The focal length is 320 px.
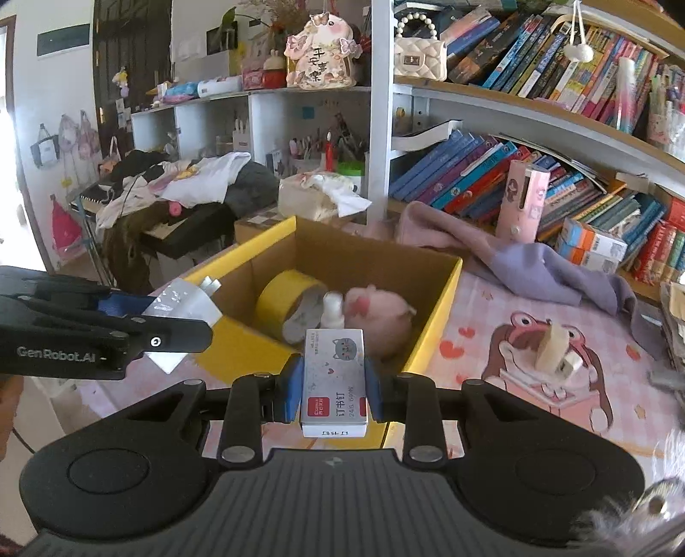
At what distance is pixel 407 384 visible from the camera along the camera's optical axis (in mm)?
94

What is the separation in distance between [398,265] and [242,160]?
54.2 centimetres

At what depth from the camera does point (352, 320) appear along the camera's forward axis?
362 millimetres

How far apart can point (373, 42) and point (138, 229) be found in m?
0.68

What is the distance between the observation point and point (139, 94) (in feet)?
4.44

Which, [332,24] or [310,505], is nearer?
[310,505]

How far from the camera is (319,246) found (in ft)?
1.46

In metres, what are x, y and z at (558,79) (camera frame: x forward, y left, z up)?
(0.401, -0.442, 0.400)

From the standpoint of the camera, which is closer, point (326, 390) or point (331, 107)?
point (326, 390)

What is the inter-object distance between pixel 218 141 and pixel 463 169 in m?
0.92

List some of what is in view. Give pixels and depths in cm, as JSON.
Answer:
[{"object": "small bottle", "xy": [332, 306], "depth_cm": 28.1}, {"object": "pink tablecloth", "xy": [492, 300], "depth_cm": 47.5}, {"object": "pink plush", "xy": [377, 319], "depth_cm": 34.0}, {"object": "staple box", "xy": [334, 381], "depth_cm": 12.3}]

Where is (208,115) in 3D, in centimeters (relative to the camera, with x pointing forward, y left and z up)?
(105.8, 47.5, 66.3)

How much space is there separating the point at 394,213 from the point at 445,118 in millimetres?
336

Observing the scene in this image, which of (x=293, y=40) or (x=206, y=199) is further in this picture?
(x=206, y=199)

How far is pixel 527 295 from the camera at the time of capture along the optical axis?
47.3 cm

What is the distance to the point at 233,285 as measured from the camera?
372 mm

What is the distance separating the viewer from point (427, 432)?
0.06 m

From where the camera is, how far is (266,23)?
2.662 ft
